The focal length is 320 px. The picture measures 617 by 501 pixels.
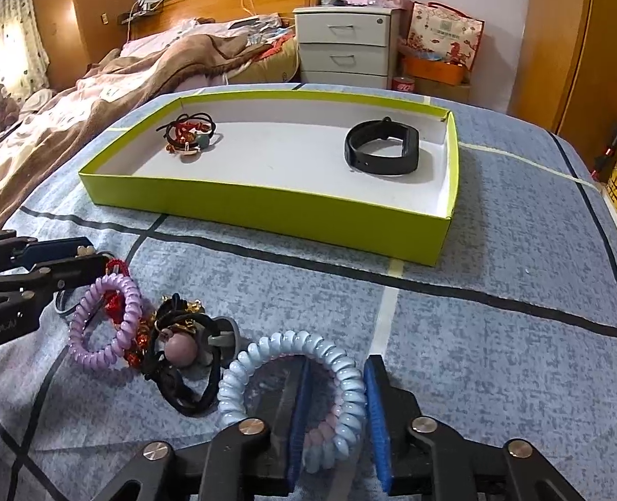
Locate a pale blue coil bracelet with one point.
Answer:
(295, 394)

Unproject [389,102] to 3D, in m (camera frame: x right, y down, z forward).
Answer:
(0.065, -0.126, 0.239)

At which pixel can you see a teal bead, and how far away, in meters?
(204,139), 0.256 meters

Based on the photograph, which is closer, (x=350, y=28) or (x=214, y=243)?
(x=214, y=243)

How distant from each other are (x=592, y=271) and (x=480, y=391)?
0.403ft

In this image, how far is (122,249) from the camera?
183mm

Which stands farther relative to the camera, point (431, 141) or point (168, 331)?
point (431, 141)

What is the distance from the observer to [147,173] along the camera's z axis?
0.811 feet

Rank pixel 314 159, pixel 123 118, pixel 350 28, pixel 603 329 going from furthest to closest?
pixel 350 28
pixel 123 118
pixel 314 159
pixel 603 329

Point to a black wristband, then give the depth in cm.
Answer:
(382, 147), 23.7 cm

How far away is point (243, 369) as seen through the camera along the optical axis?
0.11 m

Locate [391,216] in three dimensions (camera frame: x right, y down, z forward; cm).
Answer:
(3.7, -1.6, 14.0)

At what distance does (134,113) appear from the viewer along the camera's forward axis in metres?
0.39

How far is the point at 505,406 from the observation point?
3.90 inches

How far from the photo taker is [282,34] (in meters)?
1.25

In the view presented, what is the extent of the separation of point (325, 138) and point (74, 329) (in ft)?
0.74

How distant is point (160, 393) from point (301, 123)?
247 mm

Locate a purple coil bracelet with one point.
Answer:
(105, 322)

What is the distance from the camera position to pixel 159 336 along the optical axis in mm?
126

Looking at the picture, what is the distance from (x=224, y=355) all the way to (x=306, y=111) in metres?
0.23

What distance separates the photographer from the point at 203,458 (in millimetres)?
65

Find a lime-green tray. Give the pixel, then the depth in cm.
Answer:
(285, 214), 16.3 cm
